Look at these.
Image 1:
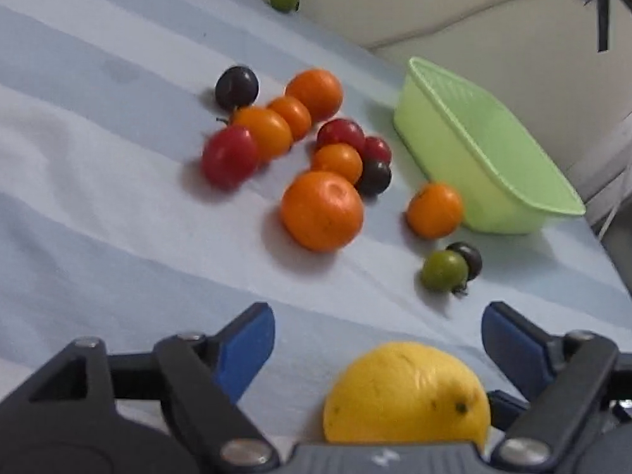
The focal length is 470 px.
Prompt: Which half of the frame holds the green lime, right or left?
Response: right

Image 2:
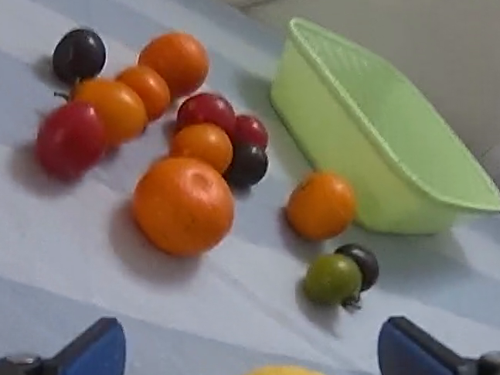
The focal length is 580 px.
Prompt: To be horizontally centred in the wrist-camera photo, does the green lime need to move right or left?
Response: left

